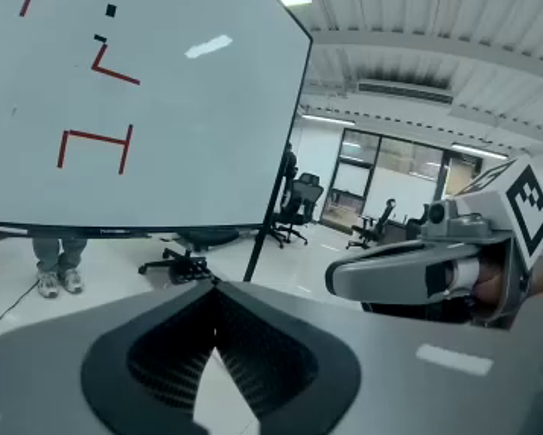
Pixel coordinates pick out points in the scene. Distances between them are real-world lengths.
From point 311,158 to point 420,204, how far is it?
2.853m

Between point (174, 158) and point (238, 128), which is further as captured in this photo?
point (238, 128)

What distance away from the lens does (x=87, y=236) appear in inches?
17.10

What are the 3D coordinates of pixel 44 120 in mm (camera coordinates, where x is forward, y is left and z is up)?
(275, 426, 172)

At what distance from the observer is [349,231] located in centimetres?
570.3

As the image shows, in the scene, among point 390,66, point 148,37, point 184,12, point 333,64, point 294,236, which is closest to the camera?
point 148,37

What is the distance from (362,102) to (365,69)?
152.9 centimetres

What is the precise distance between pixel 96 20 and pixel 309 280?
10.082ft

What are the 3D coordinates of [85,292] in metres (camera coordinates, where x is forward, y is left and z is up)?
(1.244, 1.219, -0.580)

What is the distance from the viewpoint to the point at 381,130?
17.637ft

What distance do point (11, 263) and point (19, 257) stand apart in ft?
0.331

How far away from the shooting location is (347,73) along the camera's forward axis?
3.432 metres

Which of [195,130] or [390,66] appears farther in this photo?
[390,66]

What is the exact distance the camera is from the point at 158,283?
170.3cm

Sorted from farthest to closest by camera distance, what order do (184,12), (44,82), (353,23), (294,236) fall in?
(294,236), (353,23), (184,12), (44,82)

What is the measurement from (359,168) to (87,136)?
20.099 feet

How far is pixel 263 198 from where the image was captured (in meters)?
0.993

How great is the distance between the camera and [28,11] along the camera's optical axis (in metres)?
0.153

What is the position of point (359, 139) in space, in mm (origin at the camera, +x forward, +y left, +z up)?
(5717, -2333, 1931)

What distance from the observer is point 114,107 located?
0.381m

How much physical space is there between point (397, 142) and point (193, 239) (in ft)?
19.081

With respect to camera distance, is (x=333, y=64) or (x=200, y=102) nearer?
(x=200, y=102)

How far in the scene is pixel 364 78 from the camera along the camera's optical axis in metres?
3.438
